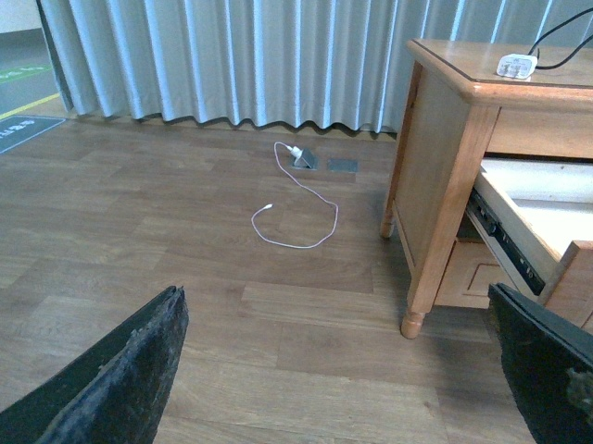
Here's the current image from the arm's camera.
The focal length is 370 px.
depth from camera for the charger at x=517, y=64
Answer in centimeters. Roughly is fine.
about 46 cm
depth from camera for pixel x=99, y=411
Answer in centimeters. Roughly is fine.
about 7 cm
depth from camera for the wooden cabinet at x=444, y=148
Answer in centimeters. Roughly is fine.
about 57 cm
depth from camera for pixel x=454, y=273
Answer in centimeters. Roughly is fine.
about 63 cm
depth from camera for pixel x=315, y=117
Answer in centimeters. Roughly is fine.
about 177 cm
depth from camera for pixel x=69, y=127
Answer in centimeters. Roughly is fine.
about 178 cm
